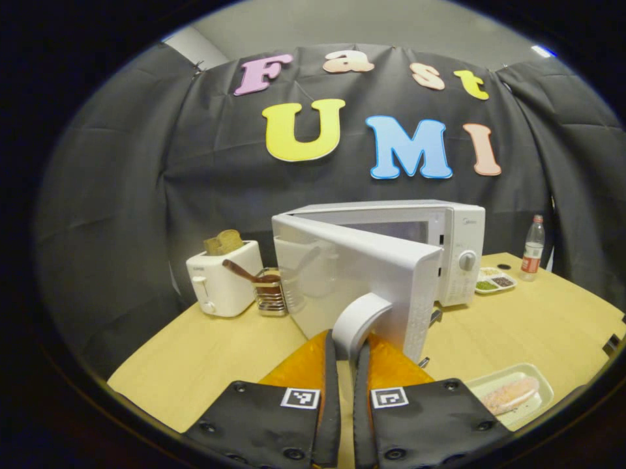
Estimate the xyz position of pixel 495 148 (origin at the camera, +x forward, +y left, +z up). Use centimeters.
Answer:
(64.6, -87.2, 50.8)

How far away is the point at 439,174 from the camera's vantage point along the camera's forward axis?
0.721m

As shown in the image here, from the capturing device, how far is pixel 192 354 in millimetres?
324

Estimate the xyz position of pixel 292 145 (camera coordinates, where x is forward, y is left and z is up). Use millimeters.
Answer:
(765, 93, 402)

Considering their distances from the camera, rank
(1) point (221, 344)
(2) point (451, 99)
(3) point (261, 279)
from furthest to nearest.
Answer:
(2) point (451, 99) > (3) point (261, 279) > (1) point (221, 344)

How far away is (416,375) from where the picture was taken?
0.071 meters

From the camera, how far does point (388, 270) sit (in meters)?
0.116

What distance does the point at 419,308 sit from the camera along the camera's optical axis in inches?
4.30

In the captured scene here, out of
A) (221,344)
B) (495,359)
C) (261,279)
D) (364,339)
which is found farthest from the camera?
(261,279)

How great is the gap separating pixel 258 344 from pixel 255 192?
2.056 ft

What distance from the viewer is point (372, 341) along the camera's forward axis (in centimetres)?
11.3

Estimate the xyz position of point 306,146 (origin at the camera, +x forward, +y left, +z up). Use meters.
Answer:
(0.762, 0.038, 0.393)

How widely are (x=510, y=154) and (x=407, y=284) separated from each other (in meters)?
1.198

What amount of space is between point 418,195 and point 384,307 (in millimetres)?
780

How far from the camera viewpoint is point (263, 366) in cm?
30.7

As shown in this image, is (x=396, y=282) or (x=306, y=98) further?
(x=306, y=98)

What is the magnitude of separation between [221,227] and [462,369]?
0.934 meters

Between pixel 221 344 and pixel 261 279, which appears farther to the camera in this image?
pixel 261 279

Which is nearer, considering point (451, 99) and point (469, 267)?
point (469, 267)

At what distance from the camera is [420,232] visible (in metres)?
0.402

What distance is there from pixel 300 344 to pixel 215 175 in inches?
30.80

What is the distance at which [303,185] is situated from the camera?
2.596 ft

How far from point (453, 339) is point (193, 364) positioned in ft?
1.740
